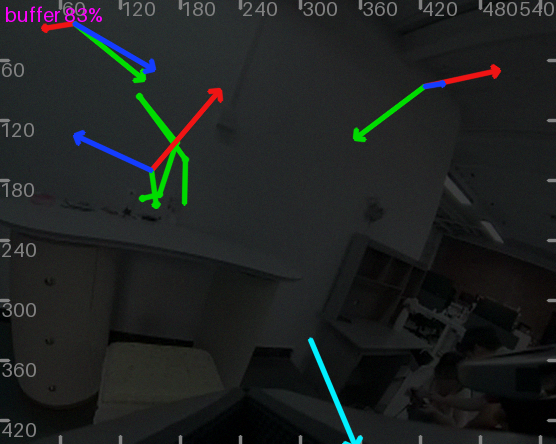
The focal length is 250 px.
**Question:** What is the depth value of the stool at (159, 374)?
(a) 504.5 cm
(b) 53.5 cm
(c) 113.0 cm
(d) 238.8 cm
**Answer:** (b)

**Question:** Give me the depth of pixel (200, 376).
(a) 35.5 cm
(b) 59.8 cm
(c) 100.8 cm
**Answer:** (b)

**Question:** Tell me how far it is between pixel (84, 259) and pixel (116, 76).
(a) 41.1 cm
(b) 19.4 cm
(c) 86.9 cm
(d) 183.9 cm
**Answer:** (c)

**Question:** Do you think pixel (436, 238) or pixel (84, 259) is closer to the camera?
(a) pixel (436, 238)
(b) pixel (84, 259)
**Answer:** (b)

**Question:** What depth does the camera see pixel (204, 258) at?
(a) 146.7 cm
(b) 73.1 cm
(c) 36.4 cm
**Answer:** (b)

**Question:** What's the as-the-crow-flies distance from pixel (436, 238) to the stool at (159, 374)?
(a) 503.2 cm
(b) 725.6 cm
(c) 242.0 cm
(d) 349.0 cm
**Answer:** (b)

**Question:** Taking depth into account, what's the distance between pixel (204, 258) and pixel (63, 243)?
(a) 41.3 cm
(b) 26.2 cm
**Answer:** (a)

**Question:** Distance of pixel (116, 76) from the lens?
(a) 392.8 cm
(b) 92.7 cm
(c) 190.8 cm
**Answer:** (b)

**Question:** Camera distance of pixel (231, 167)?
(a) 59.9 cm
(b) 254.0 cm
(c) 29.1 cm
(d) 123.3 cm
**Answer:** (d)

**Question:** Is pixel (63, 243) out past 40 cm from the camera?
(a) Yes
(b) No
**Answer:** (a)

